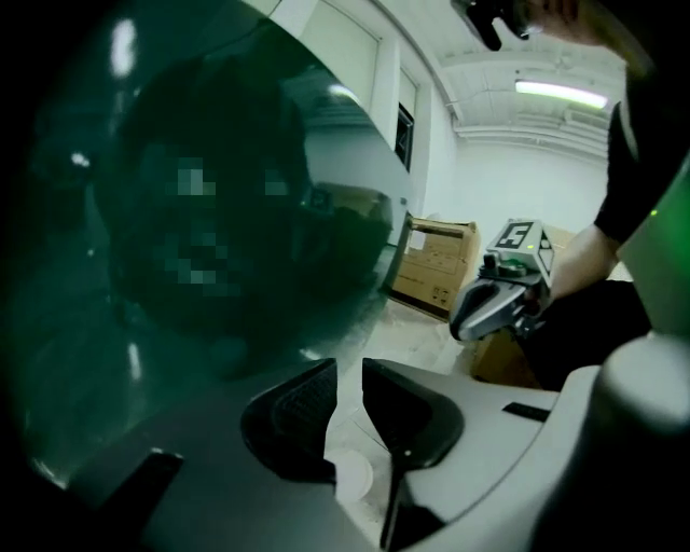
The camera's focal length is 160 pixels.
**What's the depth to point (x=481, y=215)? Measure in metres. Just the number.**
2.16

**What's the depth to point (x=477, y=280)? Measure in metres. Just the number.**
0.22

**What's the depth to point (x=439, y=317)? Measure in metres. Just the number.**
0.83

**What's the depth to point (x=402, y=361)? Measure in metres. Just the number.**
0.53

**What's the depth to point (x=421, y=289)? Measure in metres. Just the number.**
0.90

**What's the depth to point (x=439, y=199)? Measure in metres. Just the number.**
1.92

